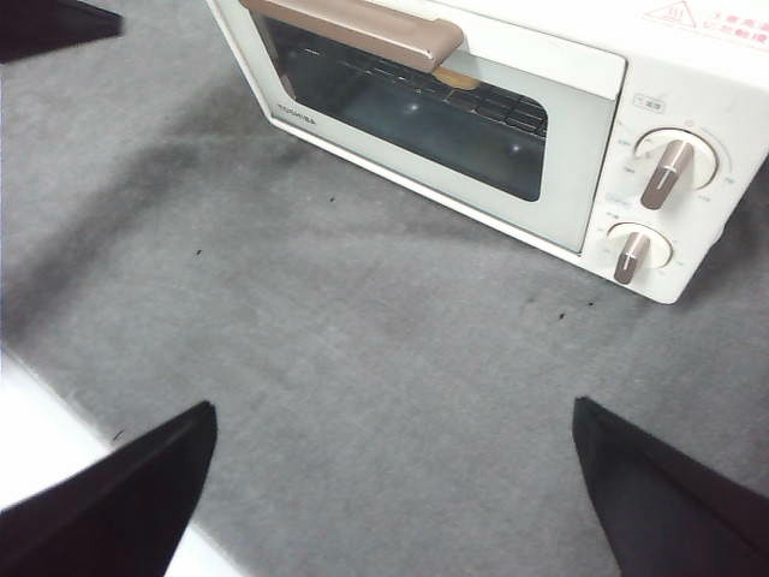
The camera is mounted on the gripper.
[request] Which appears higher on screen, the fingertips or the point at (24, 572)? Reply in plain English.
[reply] In the image, the fingertips appear higher than the point at (24, 572).
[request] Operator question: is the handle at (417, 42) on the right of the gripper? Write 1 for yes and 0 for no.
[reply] 1
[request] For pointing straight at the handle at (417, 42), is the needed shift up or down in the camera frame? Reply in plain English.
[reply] For pointing at the handle at (417, 42), the required shift in the wrist image is up.
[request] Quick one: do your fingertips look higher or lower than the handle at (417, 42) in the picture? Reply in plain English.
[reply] In the picture, the fingertips appear lower than the handle at (417, 42).
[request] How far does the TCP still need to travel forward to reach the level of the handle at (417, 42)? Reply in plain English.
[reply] The handle at (417, 42) lies ahead of the gripper tips, along the gripper axis, by 18.4 centimeters.
